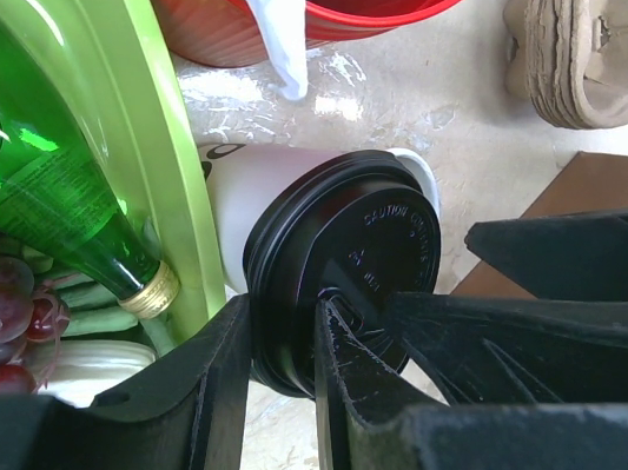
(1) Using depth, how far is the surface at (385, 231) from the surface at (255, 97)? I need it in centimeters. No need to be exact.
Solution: 14 centimeters.
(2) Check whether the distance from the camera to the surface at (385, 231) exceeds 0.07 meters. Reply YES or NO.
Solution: YES.
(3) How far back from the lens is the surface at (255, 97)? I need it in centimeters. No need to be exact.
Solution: 26 centimeters.
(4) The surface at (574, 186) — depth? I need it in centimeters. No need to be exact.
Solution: 35 centimeters.
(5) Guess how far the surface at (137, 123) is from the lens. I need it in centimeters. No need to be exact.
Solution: 20 centimeters.
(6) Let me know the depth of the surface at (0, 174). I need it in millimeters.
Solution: 167 millimeters.
